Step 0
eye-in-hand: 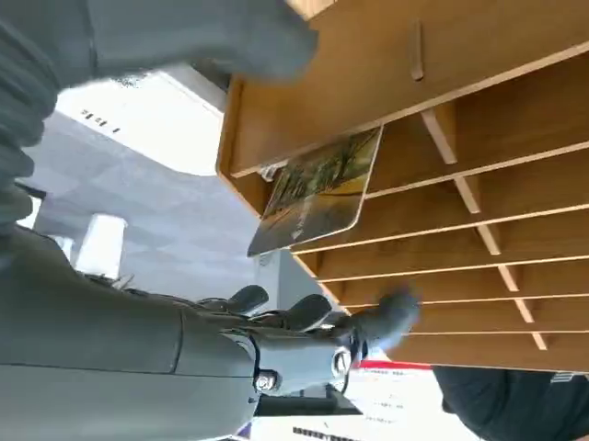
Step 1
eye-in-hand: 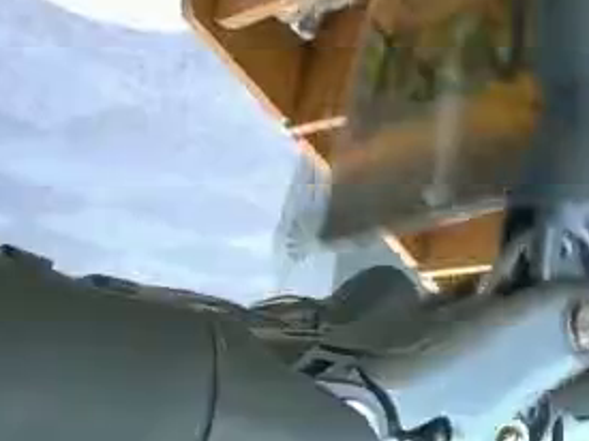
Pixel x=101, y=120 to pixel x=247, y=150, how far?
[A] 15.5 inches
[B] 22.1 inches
[A]
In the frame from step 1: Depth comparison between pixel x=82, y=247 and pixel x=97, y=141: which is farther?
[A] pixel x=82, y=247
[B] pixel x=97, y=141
[A]
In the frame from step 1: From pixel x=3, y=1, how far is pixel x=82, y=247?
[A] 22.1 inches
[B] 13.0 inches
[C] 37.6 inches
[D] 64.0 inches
[D]
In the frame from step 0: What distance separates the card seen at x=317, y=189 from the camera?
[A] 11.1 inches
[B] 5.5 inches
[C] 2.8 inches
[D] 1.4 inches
[B]
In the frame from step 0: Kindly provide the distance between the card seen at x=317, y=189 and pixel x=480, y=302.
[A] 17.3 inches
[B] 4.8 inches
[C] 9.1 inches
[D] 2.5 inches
[B]
